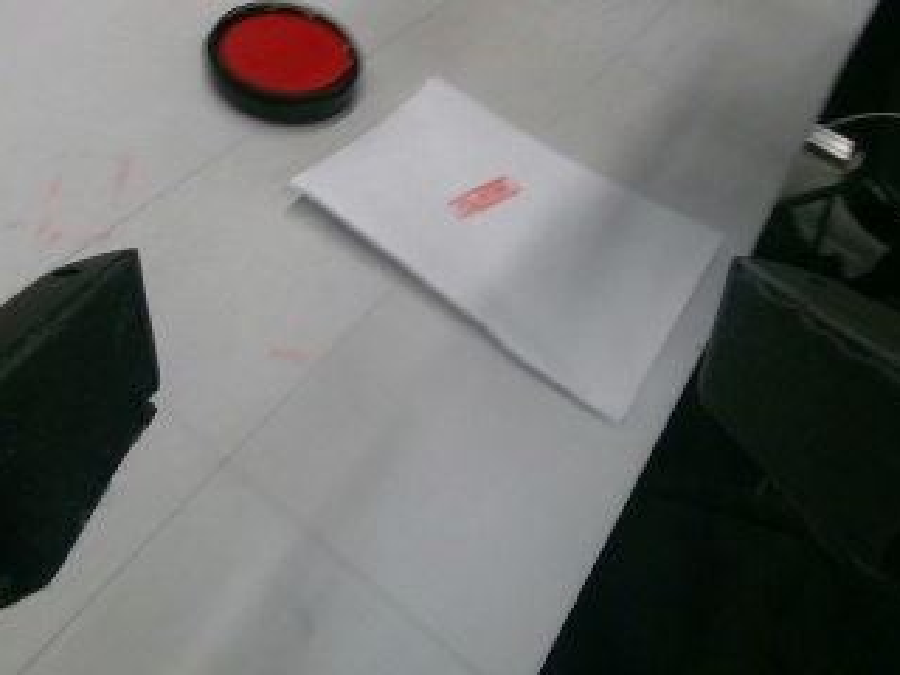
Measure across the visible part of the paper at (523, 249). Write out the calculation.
Physical span ≈ 15.2 cm
Edges: (340, 149), (670, 330)
Apparent span = sqrt((670 - 340)^2 + (330 - 149)^2) = 376 px
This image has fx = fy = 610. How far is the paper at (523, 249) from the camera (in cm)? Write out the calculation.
Depth = focal length * physical span / apparent span = 610 * 15.2 / 376 = 24.7 cm
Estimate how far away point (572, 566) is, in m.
0.19
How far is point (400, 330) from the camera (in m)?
0.22
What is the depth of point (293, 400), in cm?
19.9
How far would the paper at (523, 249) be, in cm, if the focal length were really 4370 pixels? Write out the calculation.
Depth = focal length * physical span / apparent span = 4370 * 15.2 / 376 = 176.7 cm
